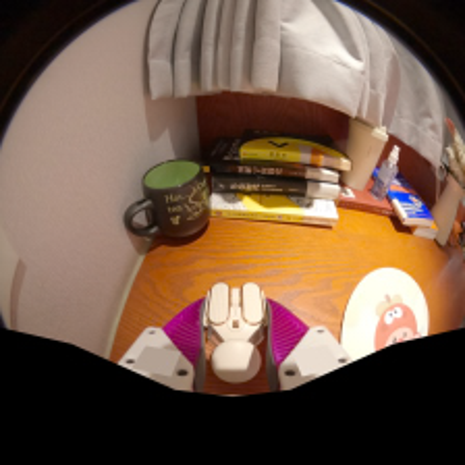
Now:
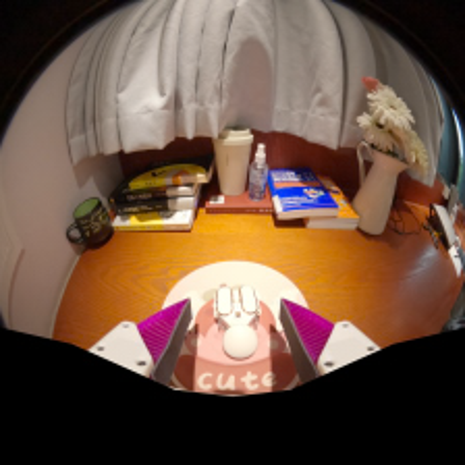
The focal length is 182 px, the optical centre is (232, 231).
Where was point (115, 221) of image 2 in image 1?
[212, 201]
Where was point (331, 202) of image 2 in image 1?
[428, 213]
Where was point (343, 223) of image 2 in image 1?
[430, 233]
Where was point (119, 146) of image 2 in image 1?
[278, 85]
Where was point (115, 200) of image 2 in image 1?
[211, 169]
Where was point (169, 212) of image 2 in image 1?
[306, 200]
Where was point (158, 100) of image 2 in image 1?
[353, 61]
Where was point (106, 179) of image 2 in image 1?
[183, 140]
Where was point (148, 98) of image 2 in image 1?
[336, 50]
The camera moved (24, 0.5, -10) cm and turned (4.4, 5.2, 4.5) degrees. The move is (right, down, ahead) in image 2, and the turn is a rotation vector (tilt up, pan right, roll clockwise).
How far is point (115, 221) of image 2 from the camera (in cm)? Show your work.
In image 1: (212, 201)
Lens distortion: too large to triangulate
Depth by eye ≈ 39.9 cm
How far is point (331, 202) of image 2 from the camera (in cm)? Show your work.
In image 1: (428, 213)
Lens distortion: too large to triangulate
Depth by eye ≈ 37.3 cm
